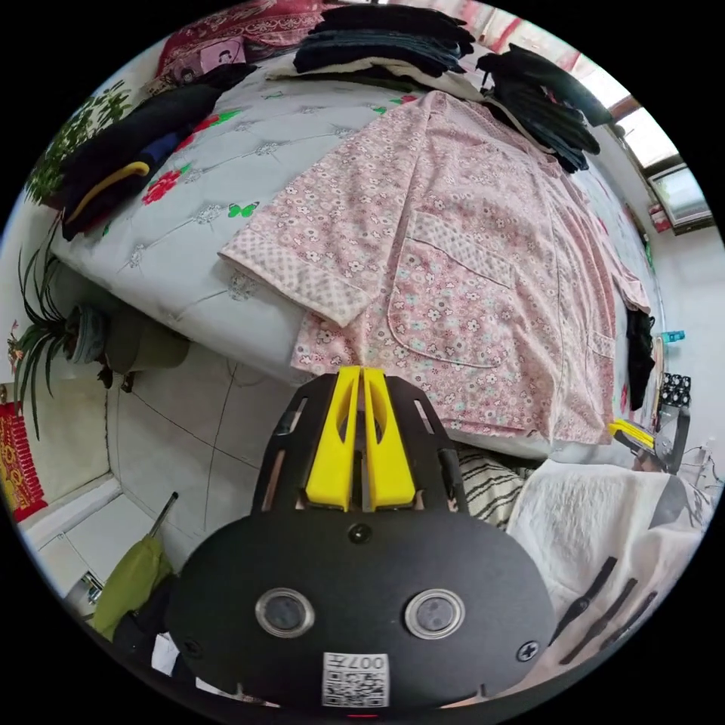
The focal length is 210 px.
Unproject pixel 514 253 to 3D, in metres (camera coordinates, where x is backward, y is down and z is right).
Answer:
(-0.204, -0.146, 0.185)

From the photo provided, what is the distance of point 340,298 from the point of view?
0.536 feet

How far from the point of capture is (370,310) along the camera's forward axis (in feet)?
0.571

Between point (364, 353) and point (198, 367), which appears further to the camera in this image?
point (198, 367)

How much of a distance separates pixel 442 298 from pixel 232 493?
1201mm

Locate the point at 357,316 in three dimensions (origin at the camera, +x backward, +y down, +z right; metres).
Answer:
(-0.172, -0.044, -0.007)

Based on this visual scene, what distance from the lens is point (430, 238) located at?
177 millimetres

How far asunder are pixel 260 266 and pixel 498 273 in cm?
23.9

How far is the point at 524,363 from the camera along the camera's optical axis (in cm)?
20.7

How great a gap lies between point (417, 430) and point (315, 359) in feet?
0.366

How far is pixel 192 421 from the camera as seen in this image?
825 mm

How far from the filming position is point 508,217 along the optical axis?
20.1cm

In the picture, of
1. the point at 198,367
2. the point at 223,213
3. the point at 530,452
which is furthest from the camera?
the point at 198,367

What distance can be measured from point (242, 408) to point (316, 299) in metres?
0.914

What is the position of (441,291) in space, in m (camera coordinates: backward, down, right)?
(-0.179, -0.072, 0.068)

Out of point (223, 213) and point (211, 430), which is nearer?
point (223, 213)

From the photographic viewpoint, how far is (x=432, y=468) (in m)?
0.068

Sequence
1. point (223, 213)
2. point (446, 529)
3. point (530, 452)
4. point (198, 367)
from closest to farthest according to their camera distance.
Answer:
point (446, 529), point (223, 213), point (530, 452), point (198, 367)

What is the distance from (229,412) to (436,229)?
1.036 m

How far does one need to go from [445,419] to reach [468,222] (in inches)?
8.47

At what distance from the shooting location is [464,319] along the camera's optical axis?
18.5 cm

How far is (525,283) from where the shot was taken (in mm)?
205

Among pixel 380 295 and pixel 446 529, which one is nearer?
pixel 446 529
